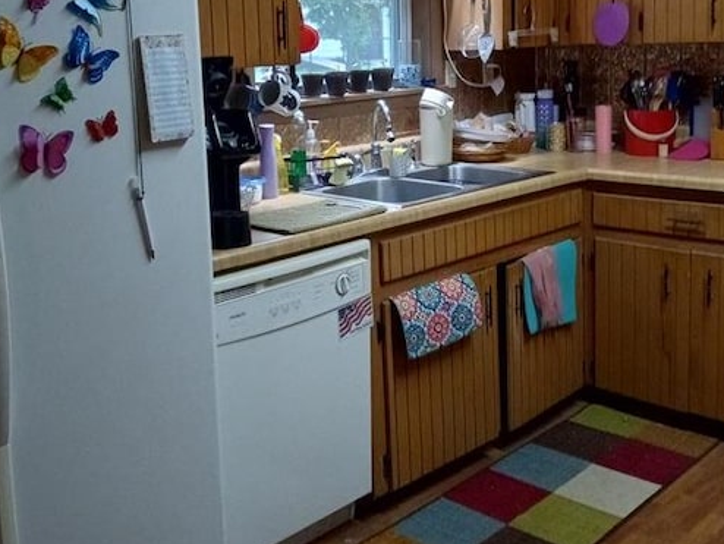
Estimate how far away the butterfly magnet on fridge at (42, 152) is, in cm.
162.3
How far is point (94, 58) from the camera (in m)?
1.677
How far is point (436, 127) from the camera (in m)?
3.402
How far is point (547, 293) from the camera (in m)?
3.180
